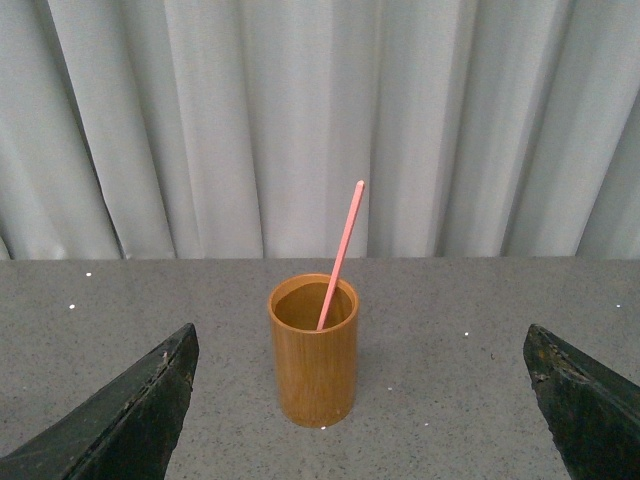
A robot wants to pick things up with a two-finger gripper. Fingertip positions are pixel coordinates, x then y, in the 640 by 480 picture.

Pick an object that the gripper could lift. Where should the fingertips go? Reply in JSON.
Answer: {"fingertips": [[264, 296], [362, 295]]}

